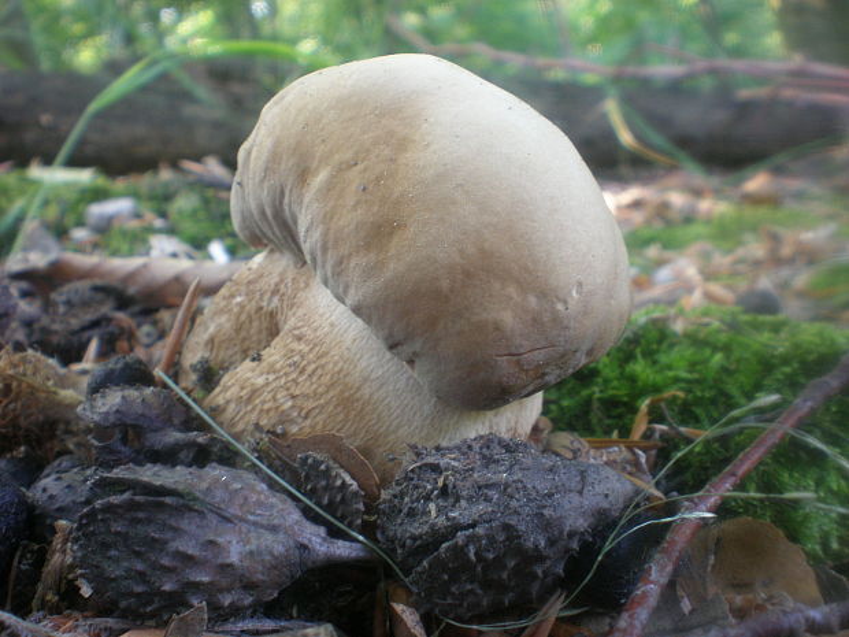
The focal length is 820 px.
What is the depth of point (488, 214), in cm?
7.4
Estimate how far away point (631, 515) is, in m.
0.08
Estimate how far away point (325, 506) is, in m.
0.08
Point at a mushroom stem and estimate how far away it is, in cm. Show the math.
Pixel: (323, 371)
Endpoints: (200, 322), (523, 437)
Span in the image = √((523 − 200)² + (437 − 322)²) = 343 px
Real span ≈ 3.7 cm
Depth = focal length × real span ÷ span in the image = 820 × 3.7 ÷ 343 = 8.8 cm
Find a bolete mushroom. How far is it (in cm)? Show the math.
Pixel: (407, 265)
Endpoints: (185, 380), (588, 170)
Span in the image = √((588 − 185)² + (380 − 170)²) = 454 px
Real span ≈ 4.3 cm
Depth = focal length × real span ÷ span in the image = 820 × 4.3 ÷ 454 = 7.8 cm
